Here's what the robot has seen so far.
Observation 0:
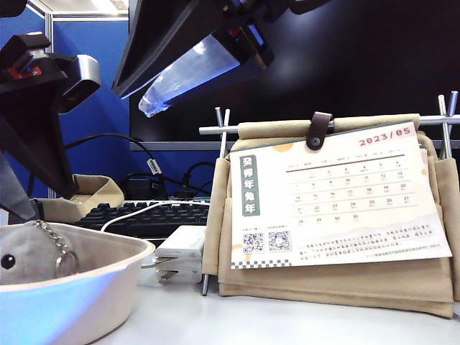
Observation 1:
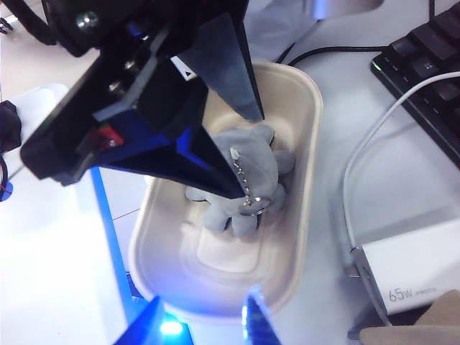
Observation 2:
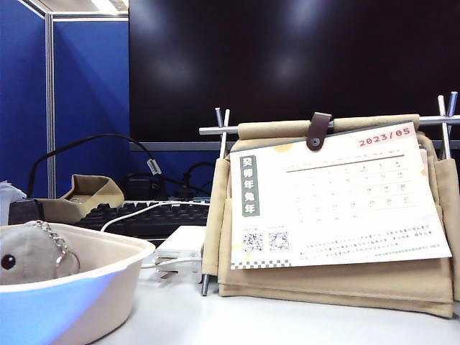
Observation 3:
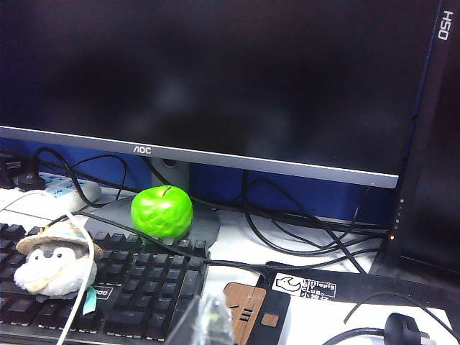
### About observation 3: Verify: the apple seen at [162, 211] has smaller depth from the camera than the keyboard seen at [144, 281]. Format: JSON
{"estimate": false}

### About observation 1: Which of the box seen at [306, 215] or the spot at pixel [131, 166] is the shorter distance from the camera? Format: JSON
{"estimate": "spot at pixel [131, 166]"}

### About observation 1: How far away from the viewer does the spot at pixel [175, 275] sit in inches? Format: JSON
{"estimate_in": 9.4}

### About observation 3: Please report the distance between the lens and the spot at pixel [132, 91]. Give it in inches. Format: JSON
{"estimate_in": 15.9}

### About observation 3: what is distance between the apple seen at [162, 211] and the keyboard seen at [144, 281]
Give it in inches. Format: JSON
{"estimate_in": 3.8}

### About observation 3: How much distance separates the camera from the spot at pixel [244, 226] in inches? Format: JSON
{"estimate_in": 21.0}

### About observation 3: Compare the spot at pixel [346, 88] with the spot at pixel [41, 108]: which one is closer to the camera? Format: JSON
{"estimate": "spot at pixel [346, 88]"}

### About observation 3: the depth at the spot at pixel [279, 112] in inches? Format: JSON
{"estimate_in": 14.9}

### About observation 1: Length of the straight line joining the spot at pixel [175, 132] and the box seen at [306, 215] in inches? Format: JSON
{"estimate_in": 4.7}

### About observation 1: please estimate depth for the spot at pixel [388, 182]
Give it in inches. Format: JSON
{"estimate_in": 9.9}

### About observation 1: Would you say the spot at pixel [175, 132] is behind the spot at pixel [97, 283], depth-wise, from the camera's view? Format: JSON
{"estimate": false}

